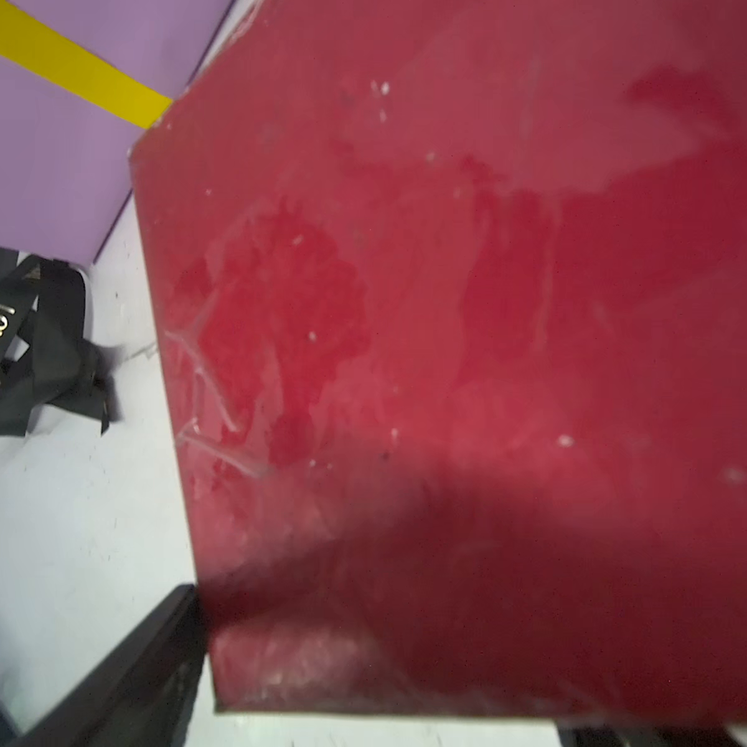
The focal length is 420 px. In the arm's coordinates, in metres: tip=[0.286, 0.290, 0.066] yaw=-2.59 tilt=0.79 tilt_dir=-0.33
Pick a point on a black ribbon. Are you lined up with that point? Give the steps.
Black ribbon: at (56, 377)
Spot straight below the gripper: (368, 603)
Offset right in the picture ≈ -0.271 m
Offset up in the picture ≈ 0.063 m
Picture right, in the arm's axes = (cos(yaw), sin(yaw)) = (cos(-2.59), sin(-2.59)) = (-0.852, -0.524)
Picture up, in the arm's axes = (-sin(yaw), cos(yaw)) = (0.524, -0.852)
Move = offset right × picture right + offset up × picture up = -0.271 × (-0.852, -0.524) + 0.063 × (0.524, -0.852) = (0.264, 0.088) m
New position = tip + move = (0.286, 0.290) + (0.264, 0.088) = (0.550, 0.378) m
Distance to move = √(0.264² + 0.088²) = 0.278 m
Lined up (within 0.02 m)? 0.278 ≥ 0.02, so no
